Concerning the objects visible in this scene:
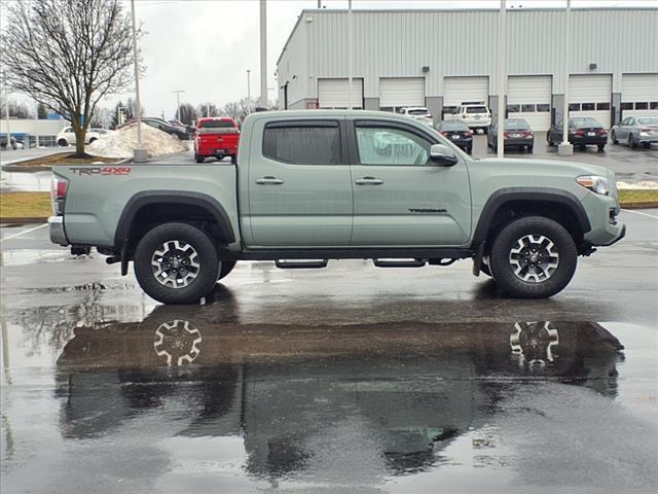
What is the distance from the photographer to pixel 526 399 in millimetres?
5469

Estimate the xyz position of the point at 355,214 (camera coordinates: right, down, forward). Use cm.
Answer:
(28, -34, 861)

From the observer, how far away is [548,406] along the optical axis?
5.35 metres

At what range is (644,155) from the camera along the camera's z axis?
3825 centimetres

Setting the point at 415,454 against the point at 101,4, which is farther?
the point at 101,4

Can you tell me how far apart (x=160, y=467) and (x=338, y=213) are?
4636 mm

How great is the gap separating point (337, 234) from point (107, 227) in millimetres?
2457

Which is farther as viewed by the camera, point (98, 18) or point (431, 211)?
point (98, 18)

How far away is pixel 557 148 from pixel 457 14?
16.9 m

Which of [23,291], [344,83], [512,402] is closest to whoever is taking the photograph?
[512,402]

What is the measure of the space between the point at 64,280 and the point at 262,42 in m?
14.1

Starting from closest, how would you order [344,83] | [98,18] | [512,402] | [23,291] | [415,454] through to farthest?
[415,454] → [512,402] → [23,291] → [98,18] → [344,83]

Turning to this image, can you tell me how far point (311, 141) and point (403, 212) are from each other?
127 centimetres

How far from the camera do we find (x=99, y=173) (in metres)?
8.64

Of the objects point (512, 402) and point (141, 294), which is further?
point (141, 294)

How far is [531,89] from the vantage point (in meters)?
55.6

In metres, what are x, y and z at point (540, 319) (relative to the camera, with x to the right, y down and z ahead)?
(2.06, 0.71, 7.91)

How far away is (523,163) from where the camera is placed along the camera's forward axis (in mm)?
8820

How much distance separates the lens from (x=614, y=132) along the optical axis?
45281mm

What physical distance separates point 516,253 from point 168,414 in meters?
4.82

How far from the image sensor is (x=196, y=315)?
27.3 feet

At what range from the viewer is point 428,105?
5525 centimetres

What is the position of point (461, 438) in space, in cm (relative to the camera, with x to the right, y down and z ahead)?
(78, 113, 476)
